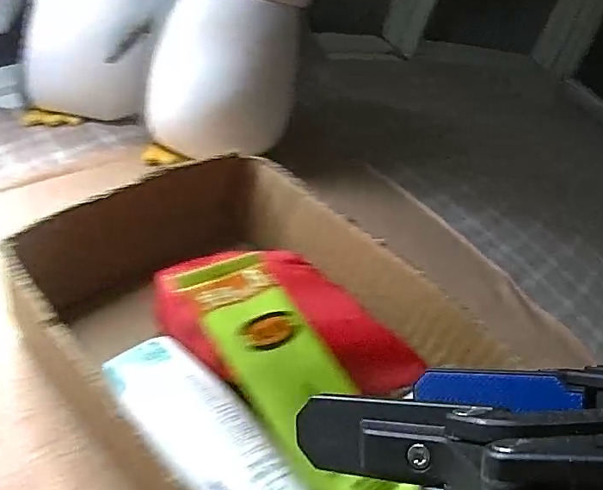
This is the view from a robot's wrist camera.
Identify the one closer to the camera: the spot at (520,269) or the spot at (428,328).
spot at (428,328)
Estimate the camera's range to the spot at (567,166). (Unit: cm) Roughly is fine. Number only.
74
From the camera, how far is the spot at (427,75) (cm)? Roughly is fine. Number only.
86
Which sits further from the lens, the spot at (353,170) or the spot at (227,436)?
spot at (353,170)
